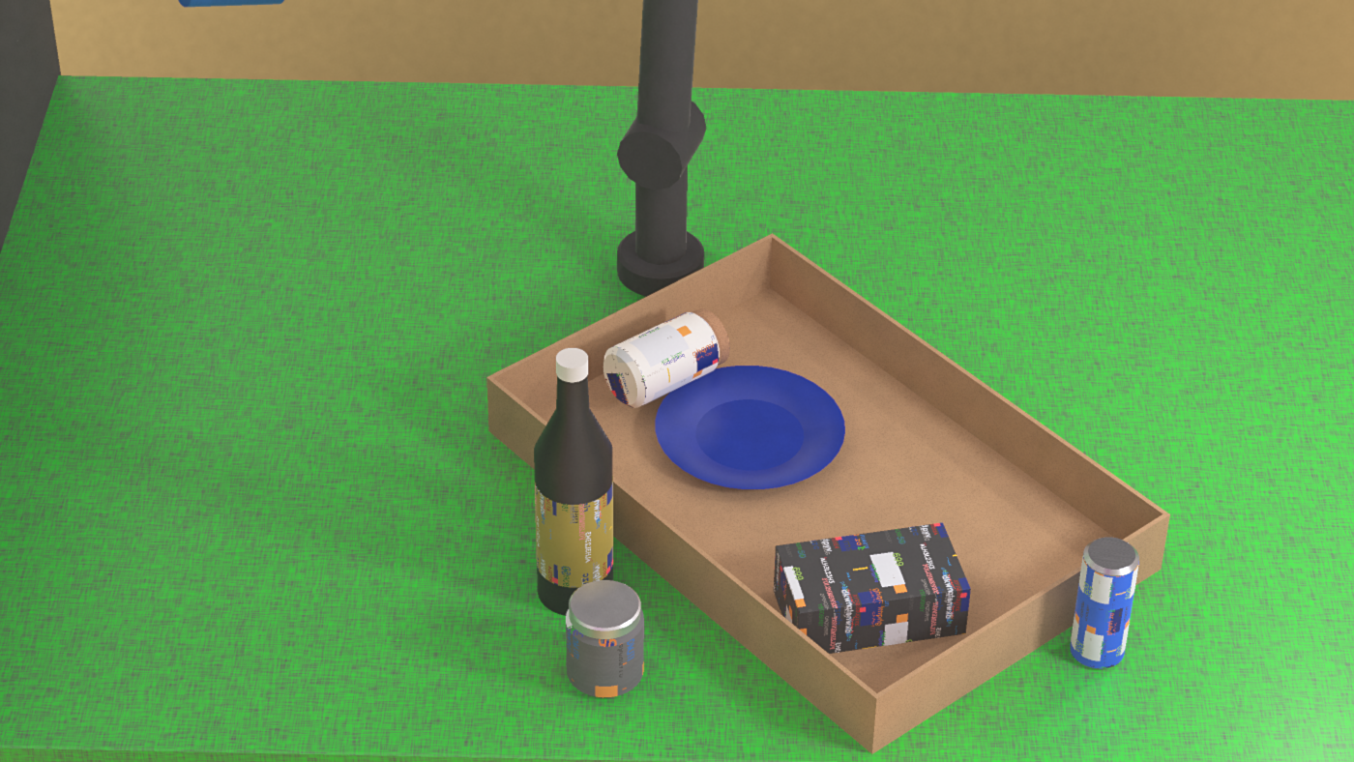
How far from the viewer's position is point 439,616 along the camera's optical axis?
281.2cm

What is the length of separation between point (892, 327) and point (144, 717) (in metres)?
0.906

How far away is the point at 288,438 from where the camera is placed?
301.5cm

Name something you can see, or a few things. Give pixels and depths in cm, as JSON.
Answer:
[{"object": "jar", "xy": [665, 357], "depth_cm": 300.2}, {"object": "can", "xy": [1103, 602], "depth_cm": 270.5}]

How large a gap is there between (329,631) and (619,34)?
2.479 m

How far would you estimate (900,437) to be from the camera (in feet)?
9.922

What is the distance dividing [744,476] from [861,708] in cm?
37.8

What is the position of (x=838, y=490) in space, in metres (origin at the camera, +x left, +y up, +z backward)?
(-0.169, -0.114, -2.958)

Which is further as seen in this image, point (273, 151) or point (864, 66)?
point (864, 66)

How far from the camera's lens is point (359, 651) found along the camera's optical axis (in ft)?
9.100

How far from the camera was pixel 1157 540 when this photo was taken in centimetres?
283.9

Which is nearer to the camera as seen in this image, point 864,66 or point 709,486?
point 709,486

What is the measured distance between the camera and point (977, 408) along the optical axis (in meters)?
3.003

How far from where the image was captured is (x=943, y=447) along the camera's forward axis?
3.013 metres

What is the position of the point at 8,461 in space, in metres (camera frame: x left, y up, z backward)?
(0.703, -0.085, -2.981)

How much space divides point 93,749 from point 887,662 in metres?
0.764

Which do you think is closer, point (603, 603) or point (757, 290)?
point (603, 603)

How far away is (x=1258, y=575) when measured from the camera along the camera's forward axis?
2.872 m
